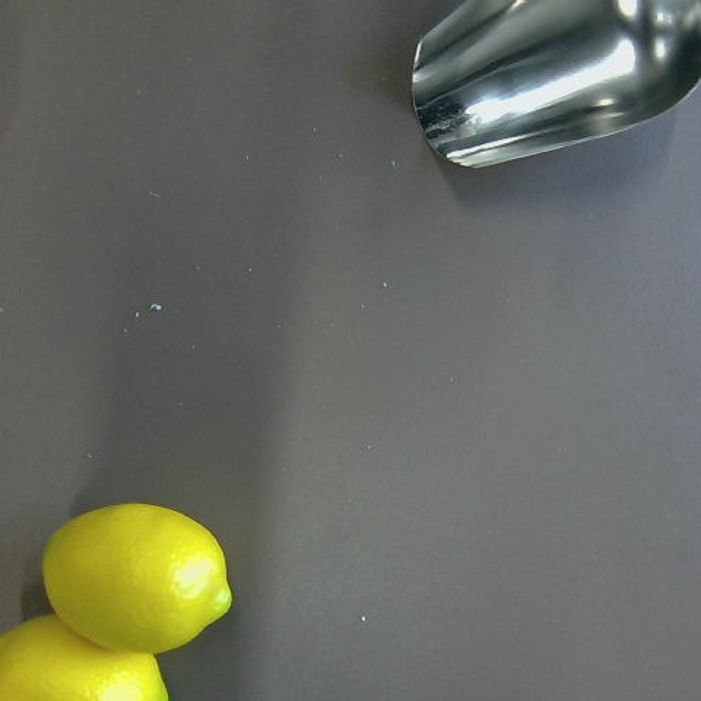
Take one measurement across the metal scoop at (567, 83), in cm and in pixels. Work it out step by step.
Actual span ≈ 13.6 cm
Edge pixels: (412, 83), (697, 83)
Apparent span = 697 − 412 = 285 px
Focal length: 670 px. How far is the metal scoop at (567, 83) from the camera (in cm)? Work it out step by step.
Depth = focal length × actual span / apparent span = 670 × 13.6 / 285 = 32.0 cm
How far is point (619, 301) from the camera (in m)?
0.364
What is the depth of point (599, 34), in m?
0.328
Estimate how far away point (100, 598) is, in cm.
31.1
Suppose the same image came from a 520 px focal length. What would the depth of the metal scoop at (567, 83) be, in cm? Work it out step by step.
Depth = focal length × actual span / apparent span = 520 × 13.6 / 285 = 24.8 cm
